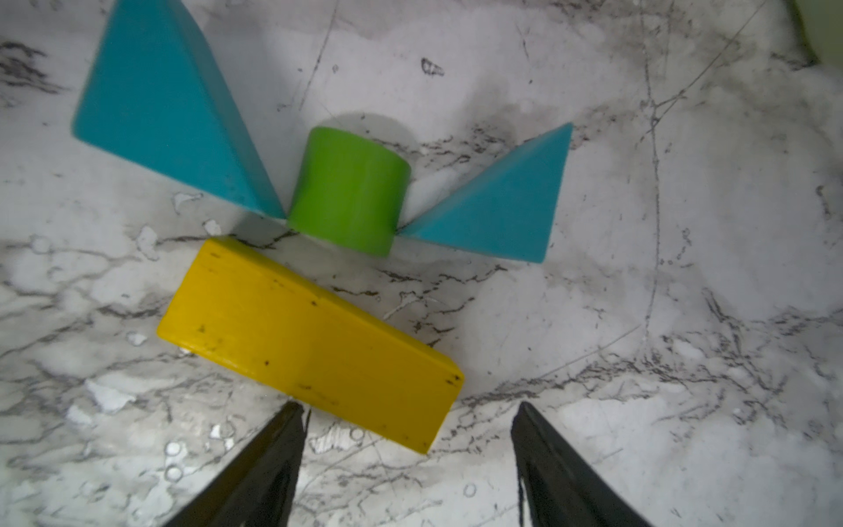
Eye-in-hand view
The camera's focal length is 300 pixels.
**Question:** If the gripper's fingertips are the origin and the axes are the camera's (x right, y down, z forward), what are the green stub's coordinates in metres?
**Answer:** (-0.017, -0.073, -0.009)

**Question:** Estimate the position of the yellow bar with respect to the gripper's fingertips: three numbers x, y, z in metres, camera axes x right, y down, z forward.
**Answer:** (-0.047, -0.036, -0.012)

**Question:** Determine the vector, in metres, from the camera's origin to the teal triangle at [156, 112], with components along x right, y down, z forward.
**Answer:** (-0.056, -0.030, 0.065)

